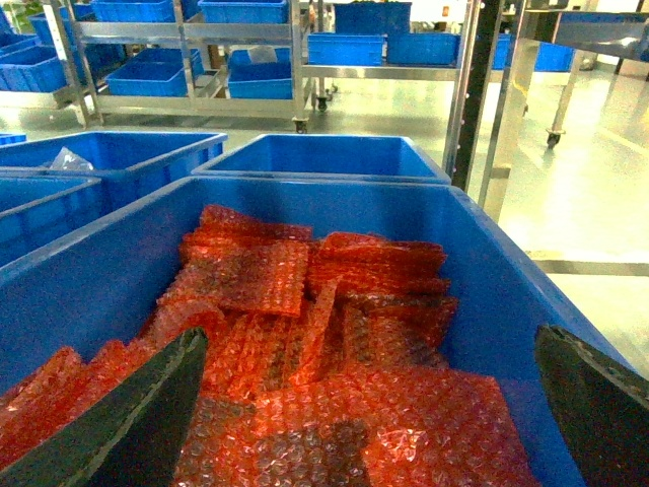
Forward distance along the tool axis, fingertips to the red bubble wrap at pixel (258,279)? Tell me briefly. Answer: Approximately 26 cm.
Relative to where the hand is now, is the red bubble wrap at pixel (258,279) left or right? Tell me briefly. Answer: Left, I think.
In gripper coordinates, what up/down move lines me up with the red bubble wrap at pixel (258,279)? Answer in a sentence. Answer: The gripper should go 15 cm down.
